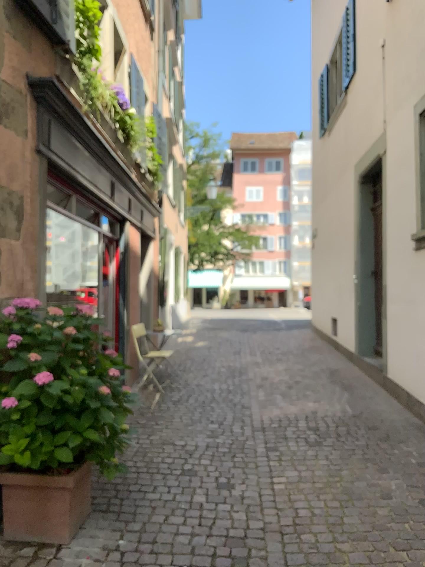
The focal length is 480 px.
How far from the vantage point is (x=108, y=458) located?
2703 mm

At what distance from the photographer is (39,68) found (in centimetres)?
331

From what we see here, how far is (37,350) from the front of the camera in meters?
2.60

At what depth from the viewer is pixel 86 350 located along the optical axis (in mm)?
3072

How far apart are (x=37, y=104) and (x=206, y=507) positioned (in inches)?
111

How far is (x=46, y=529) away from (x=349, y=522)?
1736mm

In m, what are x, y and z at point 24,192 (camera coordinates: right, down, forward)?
(-1.16, -0.54, 2.93)

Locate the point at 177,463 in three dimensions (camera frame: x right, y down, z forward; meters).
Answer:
(-0.28, 1.40, 3.71)

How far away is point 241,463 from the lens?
3.75 metres

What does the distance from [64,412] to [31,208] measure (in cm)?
126

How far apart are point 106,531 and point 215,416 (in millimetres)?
2274

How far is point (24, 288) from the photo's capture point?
294cm

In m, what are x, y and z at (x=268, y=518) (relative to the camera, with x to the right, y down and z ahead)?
(0.33, 1.44, 2.93)

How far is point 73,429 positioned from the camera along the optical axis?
255 centimetres

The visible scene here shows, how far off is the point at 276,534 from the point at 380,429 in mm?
2036

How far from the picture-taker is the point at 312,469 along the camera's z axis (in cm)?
360

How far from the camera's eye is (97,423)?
2676 millimetres
